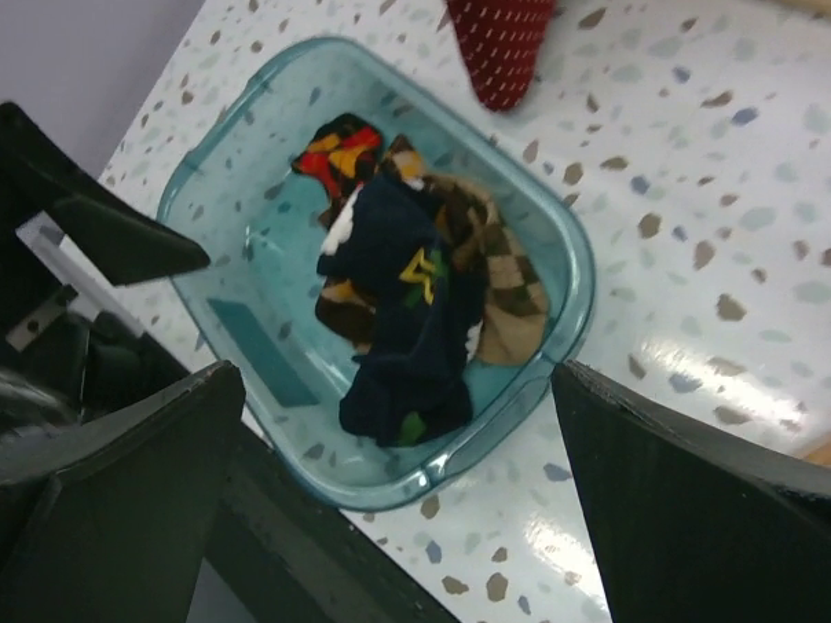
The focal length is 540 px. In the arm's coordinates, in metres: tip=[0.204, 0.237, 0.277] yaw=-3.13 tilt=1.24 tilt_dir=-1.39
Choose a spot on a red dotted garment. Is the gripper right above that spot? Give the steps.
Red dotted garment: at (498, 7)
Where the gripper would land: (566, 444)
Gap right in the picture ≈ 0.001 m
Gap up in the picture ≈ 0.284 m
Picture right, in the arm's axes = (cos(yaw), sin(yaw)) = (cos(-3.13), sin(-3.13)) = (-1.000, -0.012)
Picture up, in the arm's axes = (-sin(yaw), cos(yaw)) = (0.012, -1.000)
Move = gap right * picture right + gap up * picture up = 0.001 * (-1.000, -0.012) + 0.284 * (0.012, -1.000) = (0.002, -0.284) m
Goal = tip + move = (0.204, 0.237) + (0.002, -0.284) = (0.206, -0.047) m
Length of the move = sqrt(0.002^2 + (-0.284)^2) = 0.284 m
Lined up (within 0.02 m)? 0.284 >= 0.02, so no
